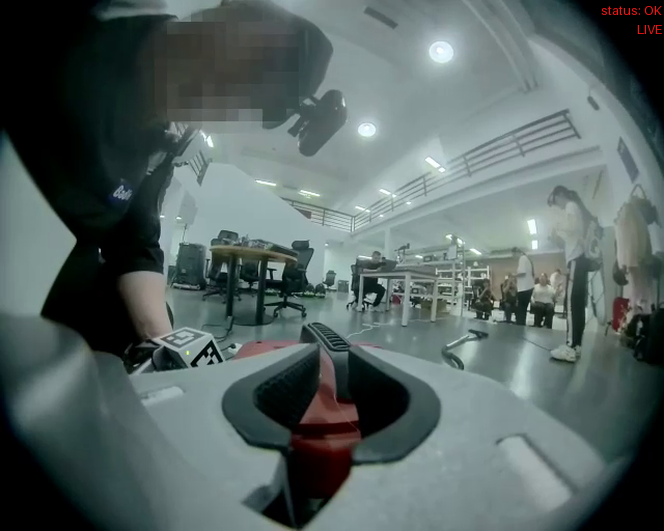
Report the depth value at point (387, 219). 4.53 meters
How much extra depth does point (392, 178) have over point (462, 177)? 3.45 meters
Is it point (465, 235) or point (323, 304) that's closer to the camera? point (323, 304)
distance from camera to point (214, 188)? 3.25 meters
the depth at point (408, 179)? 5.97 meters
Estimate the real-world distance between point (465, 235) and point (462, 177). 2.25 meters
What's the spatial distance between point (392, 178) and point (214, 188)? 6.60 meters
